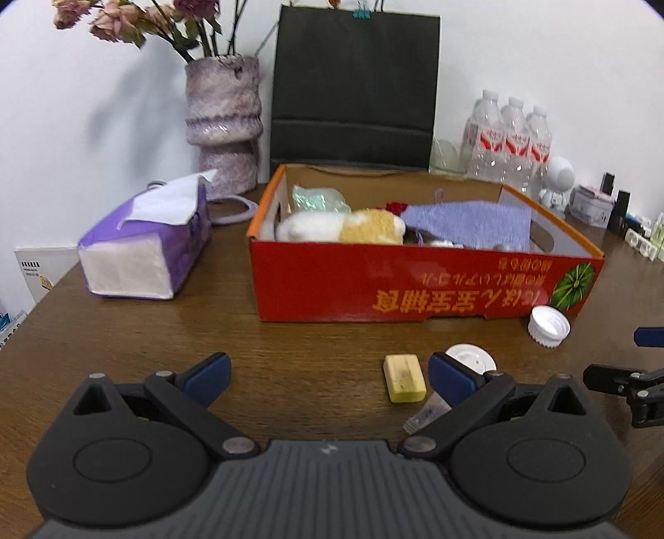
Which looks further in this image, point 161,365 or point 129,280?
point 129,280

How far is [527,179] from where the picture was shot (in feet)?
1.736

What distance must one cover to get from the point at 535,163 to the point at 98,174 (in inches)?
38.42

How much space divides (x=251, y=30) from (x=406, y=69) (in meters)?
0.300

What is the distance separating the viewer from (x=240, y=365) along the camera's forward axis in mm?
199

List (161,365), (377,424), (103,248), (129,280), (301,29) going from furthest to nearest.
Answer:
(301,29) > (129,280) > (103,248) > (161,365) > (377,424)

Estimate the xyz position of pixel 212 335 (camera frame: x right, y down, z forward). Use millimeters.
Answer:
(-90, 43, 222)

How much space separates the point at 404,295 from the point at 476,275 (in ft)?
0.189

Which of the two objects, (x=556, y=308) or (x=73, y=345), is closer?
(x=73, y=345)

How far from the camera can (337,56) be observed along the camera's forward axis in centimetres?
37.9

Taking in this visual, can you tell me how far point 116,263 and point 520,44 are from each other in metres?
0.767

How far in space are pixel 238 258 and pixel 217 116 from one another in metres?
0.254

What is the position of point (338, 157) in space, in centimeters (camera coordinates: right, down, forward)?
(1.3, -19.2, 46.2)

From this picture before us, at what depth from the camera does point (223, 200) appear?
46.9 centimetres

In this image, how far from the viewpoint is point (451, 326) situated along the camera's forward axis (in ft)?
0.783

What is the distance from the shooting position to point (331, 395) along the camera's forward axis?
183mm

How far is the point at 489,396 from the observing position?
0.255ft

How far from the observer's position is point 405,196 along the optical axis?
1.342 feet

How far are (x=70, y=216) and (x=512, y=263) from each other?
946 mm

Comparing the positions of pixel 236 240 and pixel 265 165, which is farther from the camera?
pixel 265 165

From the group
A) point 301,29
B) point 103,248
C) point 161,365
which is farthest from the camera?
point 301,29

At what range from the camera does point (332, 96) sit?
1.352 ft

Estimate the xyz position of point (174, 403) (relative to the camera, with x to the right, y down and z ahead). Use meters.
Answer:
(-0.043, 0.034, 0.073)
